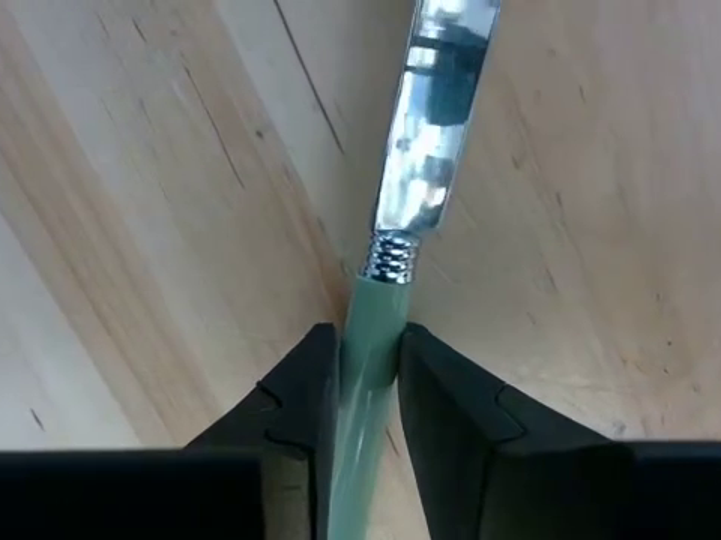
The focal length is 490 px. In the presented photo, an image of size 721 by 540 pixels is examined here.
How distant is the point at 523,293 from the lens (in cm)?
8.8

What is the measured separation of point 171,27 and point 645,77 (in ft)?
0.260

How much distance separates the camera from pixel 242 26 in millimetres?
85

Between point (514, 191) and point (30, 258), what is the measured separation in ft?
0.327

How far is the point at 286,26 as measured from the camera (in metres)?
0.084

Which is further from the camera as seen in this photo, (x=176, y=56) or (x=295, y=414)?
(x=176, y=56)

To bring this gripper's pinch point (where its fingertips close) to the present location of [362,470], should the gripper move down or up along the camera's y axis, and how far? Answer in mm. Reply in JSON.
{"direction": "down", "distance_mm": 21}

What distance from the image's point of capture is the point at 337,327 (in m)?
0.099

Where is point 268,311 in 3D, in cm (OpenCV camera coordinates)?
(-1.9, 0.8, 9.9)

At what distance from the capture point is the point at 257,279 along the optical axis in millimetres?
97

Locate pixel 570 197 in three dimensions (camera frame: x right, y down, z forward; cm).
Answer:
(3.4, -1.2, 8.3)

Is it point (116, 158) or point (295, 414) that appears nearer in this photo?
point (295, 414)

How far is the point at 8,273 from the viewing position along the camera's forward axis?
0.339 feet

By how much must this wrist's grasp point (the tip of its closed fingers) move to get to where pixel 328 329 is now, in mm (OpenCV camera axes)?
(-10, -6, -12)

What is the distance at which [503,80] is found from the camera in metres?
0.079

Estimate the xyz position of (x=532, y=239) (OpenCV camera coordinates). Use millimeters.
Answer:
(29, -5, 85)

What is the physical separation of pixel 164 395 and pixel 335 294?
0.047 metres

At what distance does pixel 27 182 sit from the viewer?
0.096 m

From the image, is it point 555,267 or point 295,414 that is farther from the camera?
point 555,267

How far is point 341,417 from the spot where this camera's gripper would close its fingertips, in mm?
21

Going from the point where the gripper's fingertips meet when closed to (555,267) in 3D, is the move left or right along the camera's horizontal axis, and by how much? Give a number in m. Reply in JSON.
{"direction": "right", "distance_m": 0.030}

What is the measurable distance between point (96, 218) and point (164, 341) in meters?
0.029

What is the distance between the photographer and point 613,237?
0.084 meters

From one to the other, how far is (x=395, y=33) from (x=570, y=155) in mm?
35

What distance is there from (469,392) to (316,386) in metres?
0.023
